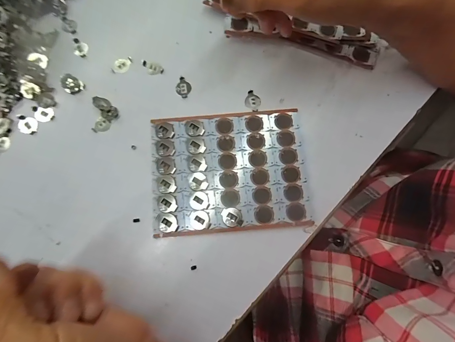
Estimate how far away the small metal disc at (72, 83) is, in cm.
27.1
